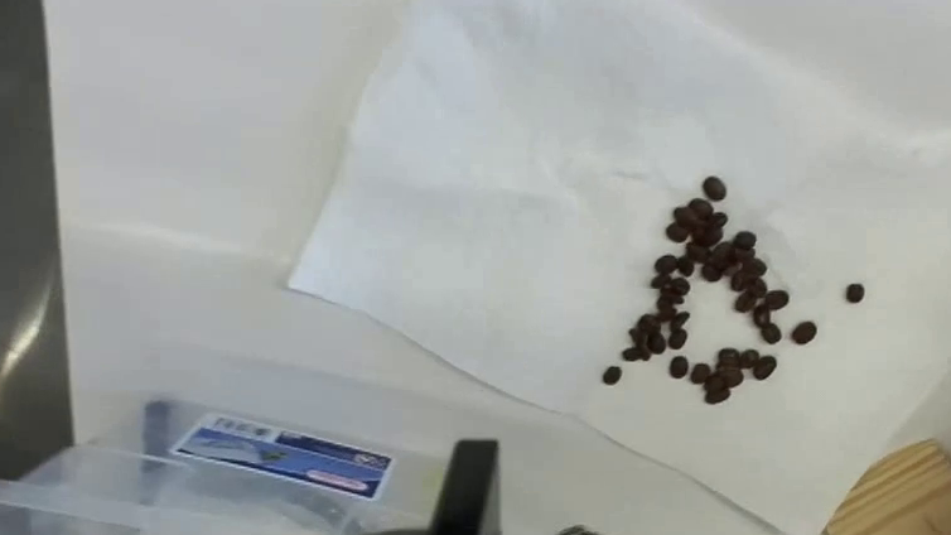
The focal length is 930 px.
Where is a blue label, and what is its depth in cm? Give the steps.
Location: (284, 452)
Edges: (185, 431), (384, 478)
Span in pixels = sqrt((384 - 185)^2 + (478 - 431)^2) = 204 px
True span ≈ 9.1 cm
Distance from the camera = focal length * true span / span in pixels = 930 * 9.1 / 204 = 41.5 cm
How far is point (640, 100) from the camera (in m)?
0.360
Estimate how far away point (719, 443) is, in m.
0.439
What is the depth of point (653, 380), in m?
0.422
